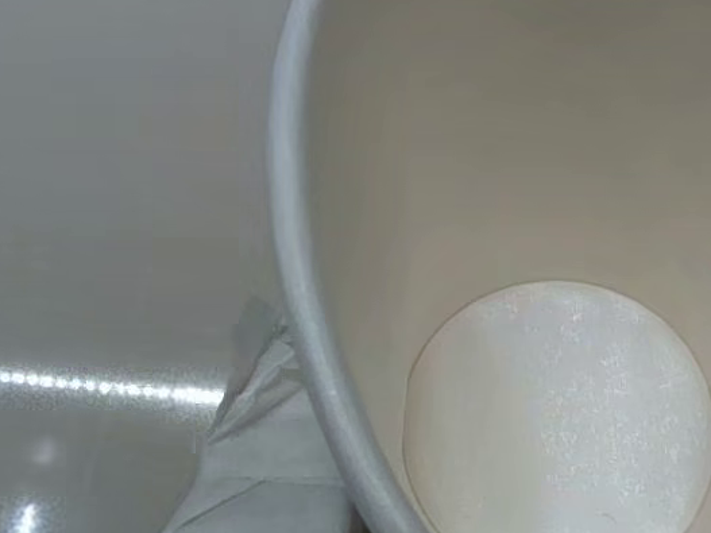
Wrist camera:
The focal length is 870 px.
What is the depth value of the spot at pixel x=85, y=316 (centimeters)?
20.4
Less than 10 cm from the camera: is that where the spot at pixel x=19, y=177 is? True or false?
False
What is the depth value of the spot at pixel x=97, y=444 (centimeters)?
19.2
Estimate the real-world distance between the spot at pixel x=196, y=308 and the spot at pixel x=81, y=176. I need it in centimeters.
4.6
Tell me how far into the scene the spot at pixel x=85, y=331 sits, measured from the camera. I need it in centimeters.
20.3
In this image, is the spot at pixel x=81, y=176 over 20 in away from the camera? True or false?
False
